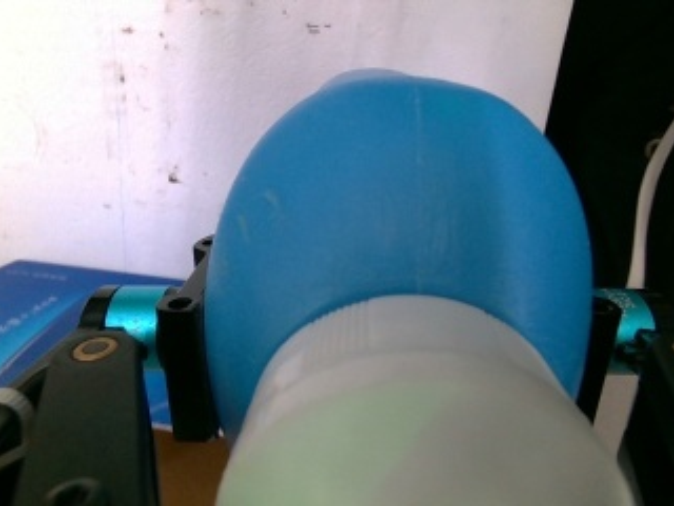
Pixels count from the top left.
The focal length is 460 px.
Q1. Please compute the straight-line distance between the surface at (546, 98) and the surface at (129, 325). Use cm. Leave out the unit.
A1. 30.6

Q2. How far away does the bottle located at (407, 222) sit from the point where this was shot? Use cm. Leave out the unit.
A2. 8.0

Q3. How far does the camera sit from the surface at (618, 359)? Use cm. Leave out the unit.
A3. 9.4

